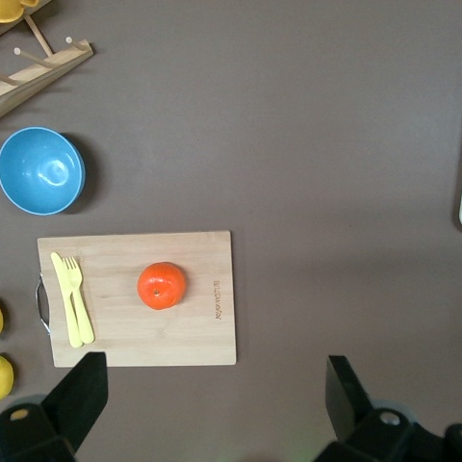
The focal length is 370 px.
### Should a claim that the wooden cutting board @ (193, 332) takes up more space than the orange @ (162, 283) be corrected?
no

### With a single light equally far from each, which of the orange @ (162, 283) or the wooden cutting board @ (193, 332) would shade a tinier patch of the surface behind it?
the orange

